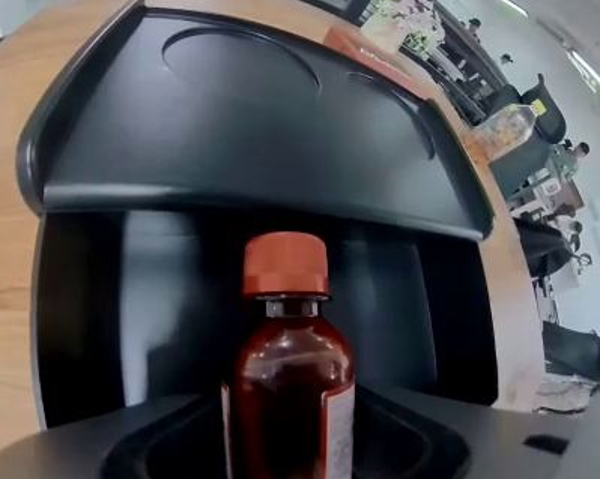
What's the distance from my viewpoint to the black box @ x=233, y=122 (cm)? Leave out the unit.
8.3
How far from the camera would you say point x=483, y=207 is (cm)? Leave out the unit.
14.5
Guess how far the small brown bottle @ x=292, y=407 is from the lens. Use cm. Leave out the unit.
7.3
